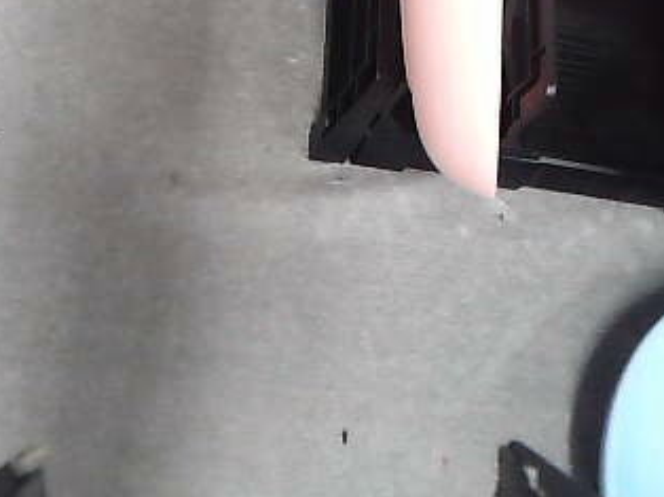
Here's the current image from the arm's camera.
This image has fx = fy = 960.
the rack @ (618, 56) distance from lens:
45.8 centimeters
range to point (544, 1):
36.4 centimeters
point (134, 212) → the rack @ (618, 56) length:
24.0 centimeters
3D dist point (544, 1) to point (176, 195):
15.9 centimeters
point (510, 333) distance from viewpoint:
41.0 centimeters
point (104, 451) or point (481, 206) farther away:
Point (481, 206)
depth reading for point (111, 208):
36.9 centimeters
point (176, 195) observed depth:
37.9 centimeters
